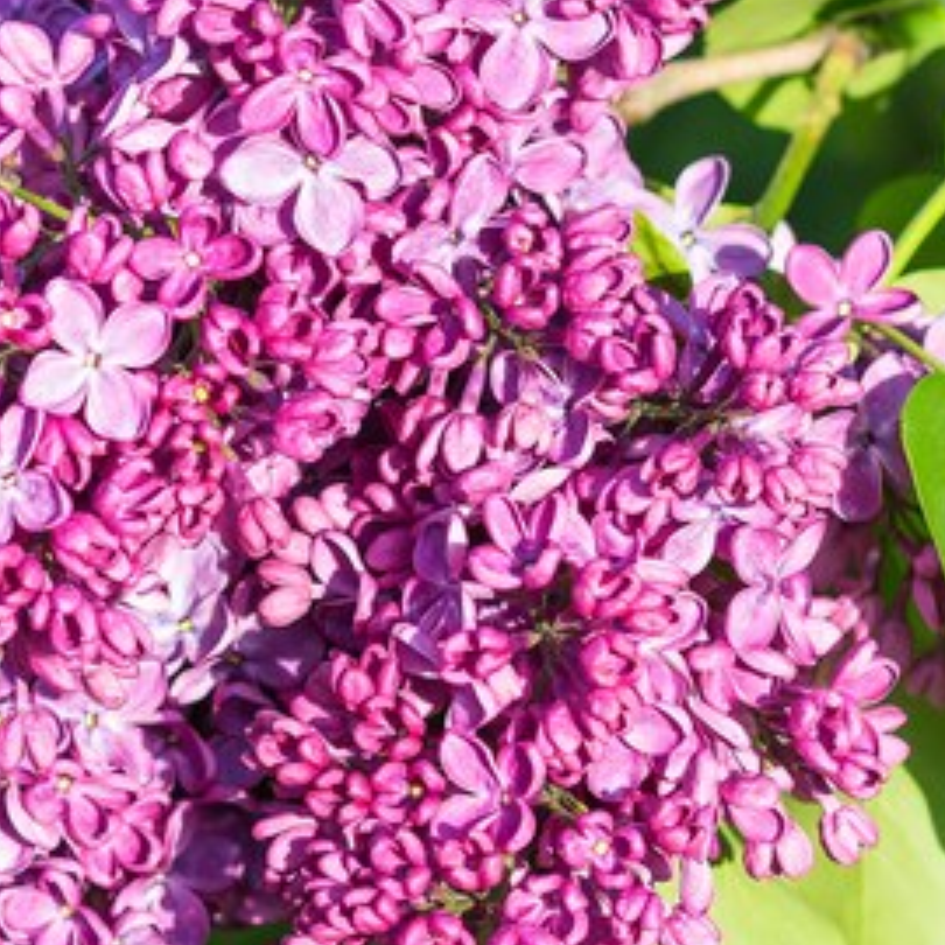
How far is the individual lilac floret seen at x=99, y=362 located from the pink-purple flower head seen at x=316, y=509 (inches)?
1.2 in.
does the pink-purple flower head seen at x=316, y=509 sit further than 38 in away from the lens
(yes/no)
No.
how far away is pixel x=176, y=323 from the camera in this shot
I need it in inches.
18.1 in.
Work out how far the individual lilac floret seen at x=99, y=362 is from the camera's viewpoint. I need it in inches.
17.7 in.
